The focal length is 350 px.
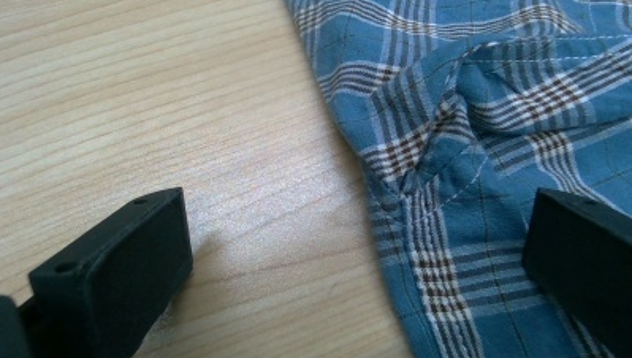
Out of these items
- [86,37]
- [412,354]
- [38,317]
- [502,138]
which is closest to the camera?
[38,317]

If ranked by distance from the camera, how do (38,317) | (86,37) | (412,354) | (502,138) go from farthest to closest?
(86,37) > (502,138) > (412,354) > (38,317)

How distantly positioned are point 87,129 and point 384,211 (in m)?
0.103

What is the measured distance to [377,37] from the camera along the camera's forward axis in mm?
123

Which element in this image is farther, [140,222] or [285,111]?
[285,111]

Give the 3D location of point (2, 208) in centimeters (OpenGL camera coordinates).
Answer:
(-9.5, -0.9, -10.5)

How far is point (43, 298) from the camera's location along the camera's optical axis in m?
0.053

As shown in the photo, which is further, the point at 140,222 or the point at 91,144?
the point at 91,144

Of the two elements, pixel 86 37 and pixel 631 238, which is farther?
pixel 86 37

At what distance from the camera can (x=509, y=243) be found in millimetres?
95

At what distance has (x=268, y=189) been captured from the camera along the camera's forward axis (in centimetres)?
10.7

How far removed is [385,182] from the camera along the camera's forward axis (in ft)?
0.329

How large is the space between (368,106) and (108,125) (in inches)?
3.47

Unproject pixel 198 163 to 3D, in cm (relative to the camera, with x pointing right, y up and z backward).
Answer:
(-3.8, 0.5, -11.1)

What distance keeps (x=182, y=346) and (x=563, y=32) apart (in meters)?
0.161

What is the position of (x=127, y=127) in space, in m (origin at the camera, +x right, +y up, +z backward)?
(-0.064, 0.018, -0.118)

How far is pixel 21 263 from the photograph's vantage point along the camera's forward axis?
0.097 meters

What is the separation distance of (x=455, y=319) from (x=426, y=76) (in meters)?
0.067

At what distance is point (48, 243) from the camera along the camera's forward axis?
10.0 centimetres

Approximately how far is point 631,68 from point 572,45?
0.021 metres

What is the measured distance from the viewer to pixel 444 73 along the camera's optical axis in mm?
99

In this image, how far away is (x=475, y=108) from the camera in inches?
4.22
